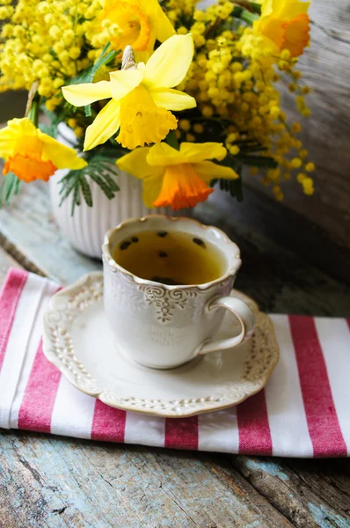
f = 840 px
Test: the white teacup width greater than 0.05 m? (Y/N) Y
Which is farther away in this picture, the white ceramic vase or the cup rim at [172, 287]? white ceramic vase
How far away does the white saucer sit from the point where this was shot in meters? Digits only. 0.554
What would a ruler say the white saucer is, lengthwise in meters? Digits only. 0.151
